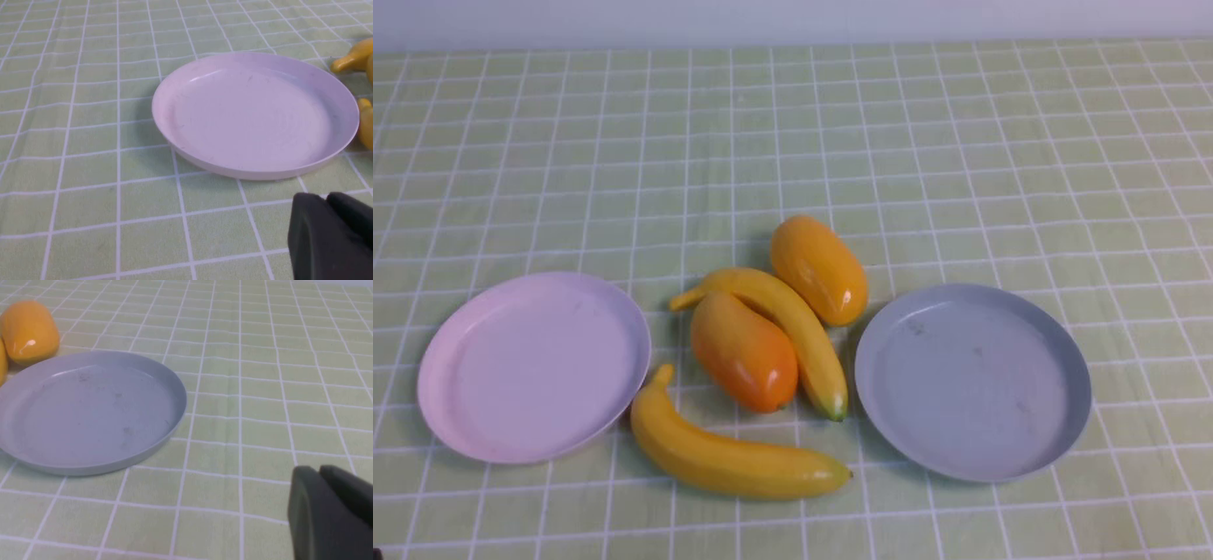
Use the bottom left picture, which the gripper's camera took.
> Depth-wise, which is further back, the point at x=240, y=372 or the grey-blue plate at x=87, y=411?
The point at x=240, y=372 is deeper.
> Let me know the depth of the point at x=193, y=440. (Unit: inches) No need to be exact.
That's 13 in.
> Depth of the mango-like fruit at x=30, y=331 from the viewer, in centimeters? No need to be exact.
The depth is 40 cm.
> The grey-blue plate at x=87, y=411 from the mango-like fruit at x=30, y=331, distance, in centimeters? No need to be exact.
They're about 13 cm apart.
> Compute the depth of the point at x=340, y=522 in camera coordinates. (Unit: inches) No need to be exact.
Looks like 3 in.
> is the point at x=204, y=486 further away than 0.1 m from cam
yes
